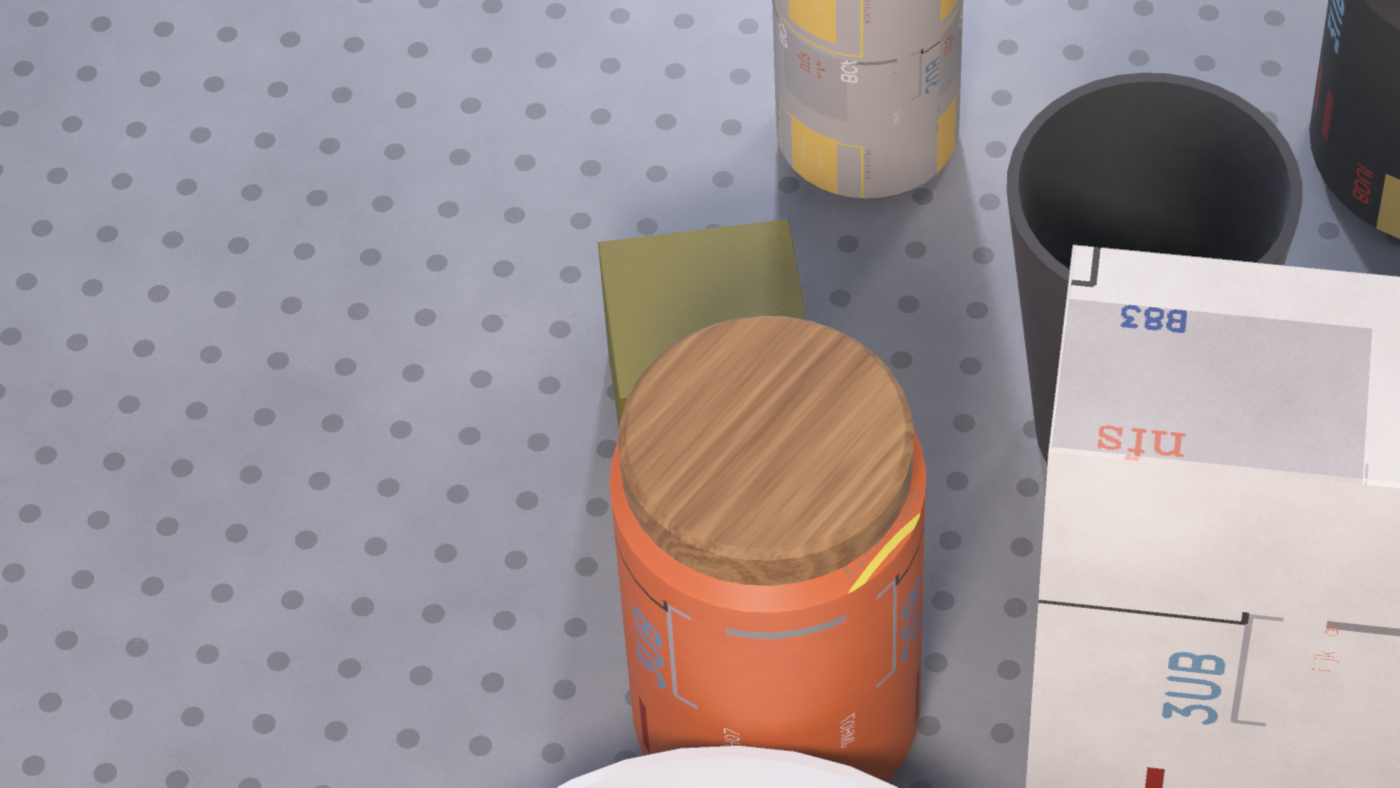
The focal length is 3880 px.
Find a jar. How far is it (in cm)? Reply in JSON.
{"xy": [772, 546], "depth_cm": 89.6}
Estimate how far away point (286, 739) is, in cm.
102.2
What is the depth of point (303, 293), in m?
1.11
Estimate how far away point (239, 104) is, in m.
1.15
